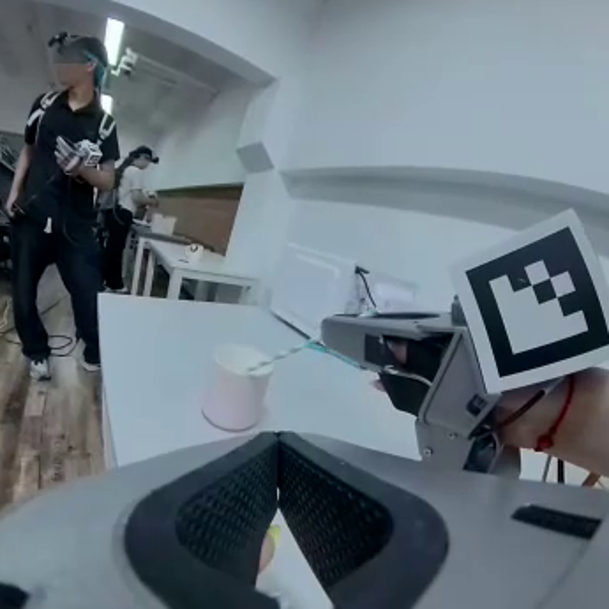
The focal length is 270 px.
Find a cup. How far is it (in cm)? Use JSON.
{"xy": [237, 389], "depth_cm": 31.4}
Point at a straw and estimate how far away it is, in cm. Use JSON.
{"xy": [267, 362], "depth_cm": 35.0}
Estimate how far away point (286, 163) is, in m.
1.662
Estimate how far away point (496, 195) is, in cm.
83.9
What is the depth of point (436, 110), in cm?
91.0
